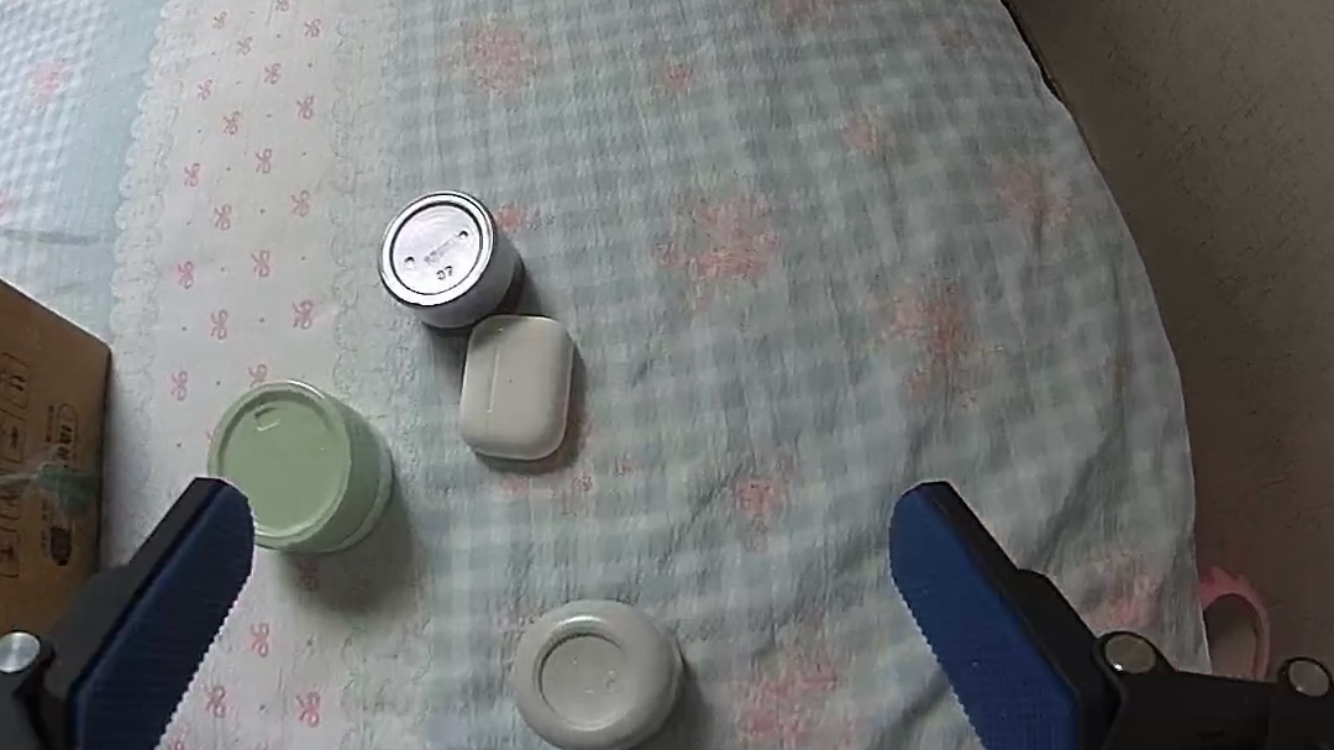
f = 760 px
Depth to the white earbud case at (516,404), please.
approximately 0.295 meters
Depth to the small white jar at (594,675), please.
approximately 0.221 meters
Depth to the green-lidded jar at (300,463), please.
approximately 0.276 meters
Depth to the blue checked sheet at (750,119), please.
approximately 0.343 meters
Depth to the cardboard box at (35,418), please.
approximately 0.286 meters
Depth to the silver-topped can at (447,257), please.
approximately 0.303 meters
